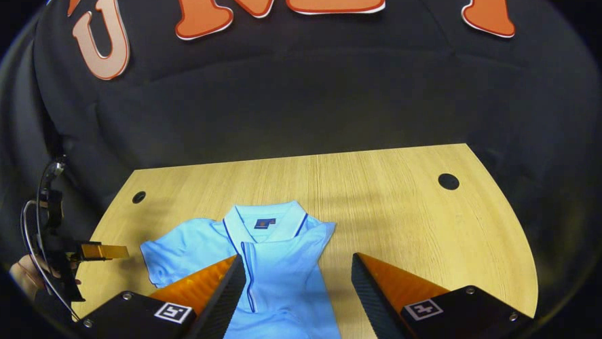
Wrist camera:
**Question:** Estimate the true distance between the spot at pixel (135, 129) and the spot at pixel (284, 101).
A) 18.2 inches
B) 32.3 inches
**Answer:** A)

**Question:** Need depth of the spot at pixel (135, 129) from the camera.
A) 19.7 inches
B) 41.7 inches
C) 28.7 inches
D) 13.5 inches
**Answer:** A)

**Question:** how far the spot at pixel (125, 127) from the spot at pixel (202, 69)
A) 23.0 inches
B) 6.2 inches
C) 9.6 inches
D) 14.8 inches
**Answer:** D)

**Question:** Estimate depth: the spot at pixel (119, 145).
A) 36.1 inches
B) 21.4 inches
C) 12.7 inches
**Answer:** B)

**Question:** Estimate the camera's range to the spot at pixel (366, 111).
A) 42.2 inches
B) 27.0 inches
C) 17.2 inches
**Answer:** C)

**Question:** what depth is the spot at pixel (383, 46) at
A) 5.4 inches
B) 11.9 inches
C) 17.5 inches
D) 8.0 inches
**Answer:** B)

**Question:** Out of the spot at pixel (125, 127) and the spot at pixel (202, 69), which one is the farther away?
A) the spot at pixel (202, 69)
B) the spot at pixel (125, 127)
**Answer:** B)

**Question:** What's the range from the camera to the spot at pixel (284, 101)?
A) 9.9 inches
B) 5.8 inches
C) 16.8 inches
**Answer:** C)

